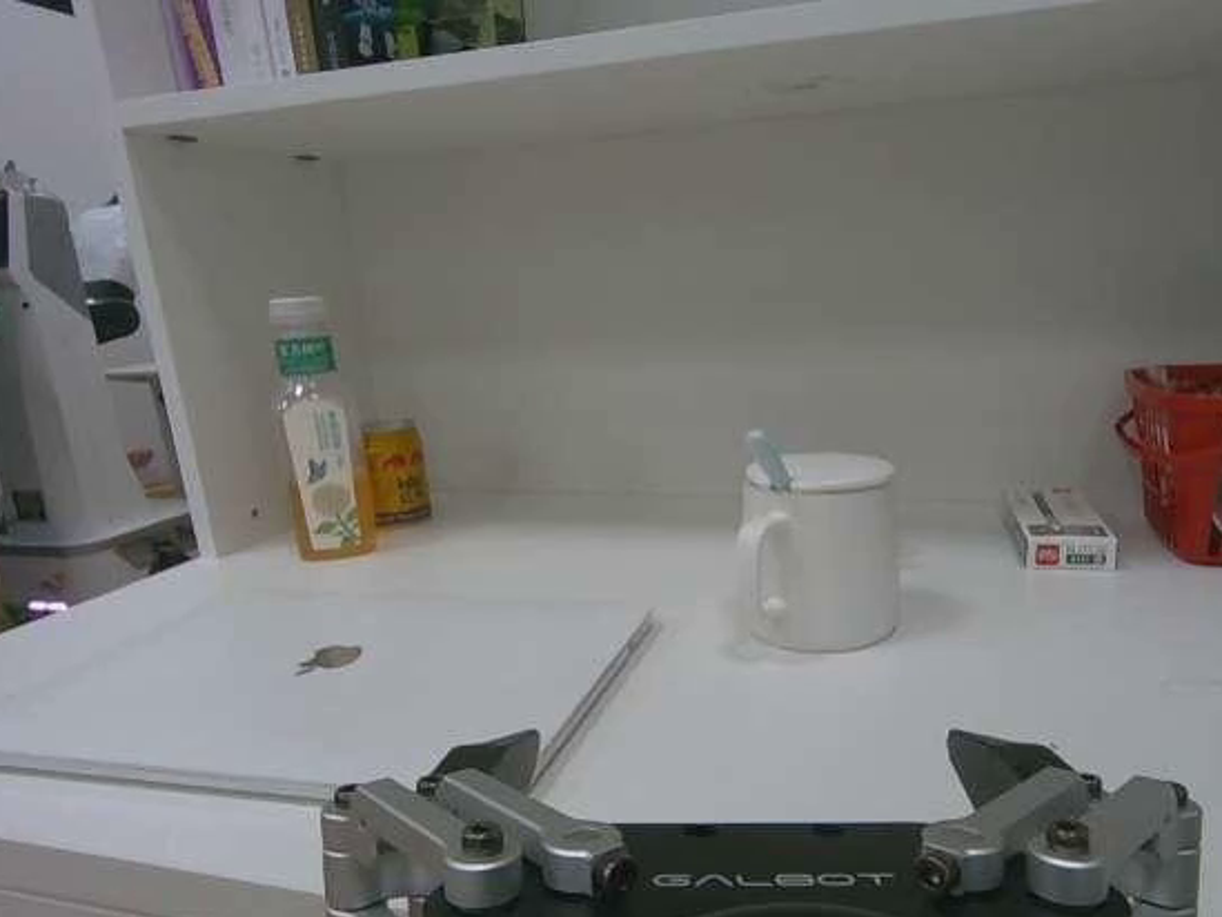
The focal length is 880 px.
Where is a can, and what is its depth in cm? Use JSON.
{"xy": [392, 444], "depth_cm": 75.7}
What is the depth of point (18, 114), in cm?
348.5
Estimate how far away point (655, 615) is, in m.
0.548
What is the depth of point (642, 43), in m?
0.513
